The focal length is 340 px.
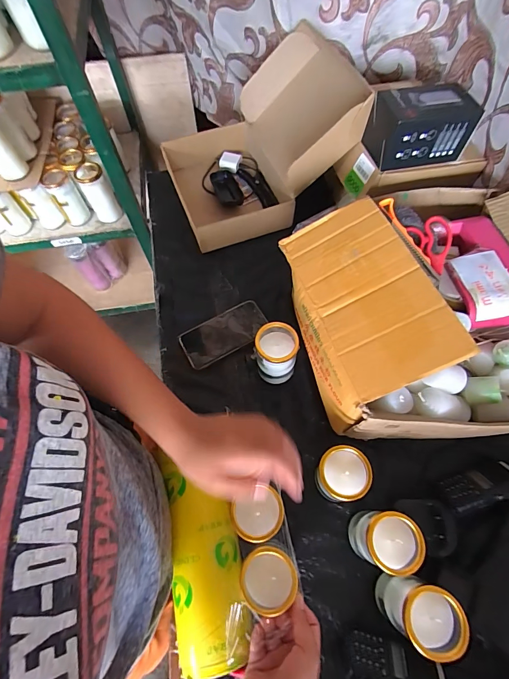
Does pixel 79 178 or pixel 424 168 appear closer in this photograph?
pixel 424 168

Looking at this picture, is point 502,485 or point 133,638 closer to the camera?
point 133,638

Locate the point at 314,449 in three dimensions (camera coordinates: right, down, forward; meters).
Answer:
(0.095, 0.174, 0.547)

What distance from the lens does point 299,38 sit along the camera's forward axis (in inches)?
26.75

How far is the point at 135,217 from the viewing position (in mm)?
952

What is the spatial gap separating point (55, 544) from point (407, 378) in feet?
1.223

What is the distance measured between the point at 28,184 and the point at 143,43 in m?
0.536

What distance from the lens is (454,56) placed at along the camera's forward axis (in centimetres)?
68.2

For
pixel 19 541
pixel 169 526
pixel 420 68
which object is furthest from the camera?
pixel 420 68

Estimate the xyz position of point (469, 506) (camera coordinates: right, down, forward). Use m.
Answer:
(0.296, 0.230, 0.475)

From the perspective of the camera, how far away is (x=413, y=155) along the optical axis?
574 millimetres

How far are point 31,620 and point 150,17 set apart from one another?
1269mm

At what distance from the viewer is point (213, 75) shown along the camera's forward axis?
3.100ft

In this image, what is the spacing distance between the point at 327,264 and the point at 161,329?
0.327 meters

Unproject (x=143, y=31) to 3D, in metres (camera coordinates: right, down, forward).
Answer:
(-0.307, -0.853, 0.956)

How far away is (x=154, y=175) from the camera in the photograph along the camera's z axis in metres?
0.814

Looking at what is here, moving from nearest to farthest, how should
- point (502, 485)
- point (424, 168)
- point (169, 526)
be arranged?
1. point (169, 526)
2. point (502, 485)
3. point (424, 168)

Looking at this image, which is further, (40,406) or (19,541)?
(40,406)

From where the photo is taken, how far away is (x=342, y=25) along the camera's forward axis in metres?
0.694

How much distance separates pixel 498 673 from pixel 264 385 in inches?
18.91

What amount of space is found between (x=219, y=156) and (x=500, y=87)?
0.551 meters

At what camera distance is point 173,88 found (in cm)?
106.5

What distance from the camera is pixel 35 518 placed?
18.6 centimetres
